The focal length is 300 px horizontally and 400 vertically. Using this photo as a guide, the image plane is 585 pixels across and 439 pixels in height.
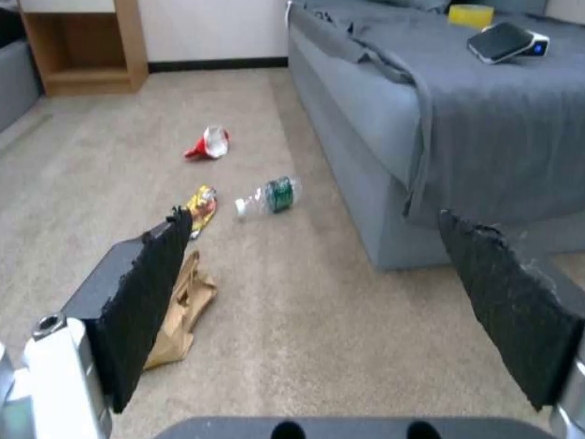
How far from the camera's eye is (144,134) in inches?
45.46

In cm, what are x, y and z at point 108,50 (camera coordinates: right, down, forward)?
(-101.0, -69.5, 165.1)

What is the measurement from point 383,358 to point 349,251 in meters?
0.23

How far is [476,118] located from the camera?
17.99 inches

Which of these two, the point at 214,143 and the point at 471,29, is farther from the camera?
the point at 214,143

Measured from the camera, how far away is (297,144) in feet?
3.63

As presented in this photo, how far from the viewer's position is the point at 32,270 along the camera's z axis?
2.132ft

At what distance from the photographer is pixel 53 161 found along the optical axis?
100.3cm

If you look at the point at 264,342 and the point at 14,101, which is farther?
the point at 14,101

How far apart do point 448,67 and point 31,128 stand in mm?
1452

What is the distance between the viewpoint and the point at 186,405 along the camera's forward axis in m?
0.46

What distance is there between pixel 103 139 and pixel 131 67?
1.677 ft

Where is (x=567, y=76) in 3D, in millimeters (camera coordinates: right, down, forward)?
(458, -179, 505)

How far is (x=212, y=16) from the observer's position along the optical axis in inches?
67.64

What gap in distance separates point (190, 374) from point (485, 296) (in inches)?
19.07

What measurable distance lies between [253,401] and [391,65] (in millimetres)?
498

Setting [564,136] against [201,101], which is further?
[201,101]

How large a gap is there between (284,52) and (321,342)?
5.321 ft

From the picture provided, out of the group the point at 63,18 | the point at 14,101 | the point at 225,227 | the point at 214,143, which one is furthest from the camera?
the point at 63,18

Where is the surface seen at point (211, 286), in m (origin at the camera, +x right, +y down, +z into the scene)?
(-0.159, 0.099, 0.593)

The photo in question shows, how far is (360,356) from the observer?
0.52 metres

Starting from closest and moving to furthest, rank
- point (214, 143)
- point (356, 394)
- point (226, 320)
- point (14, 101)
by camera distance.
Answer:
1. point (356, 394)
2. point (226, 320)
3. point (214, 143)
4. point (14, 101)

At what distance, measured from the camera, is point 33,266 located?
0.66 metres
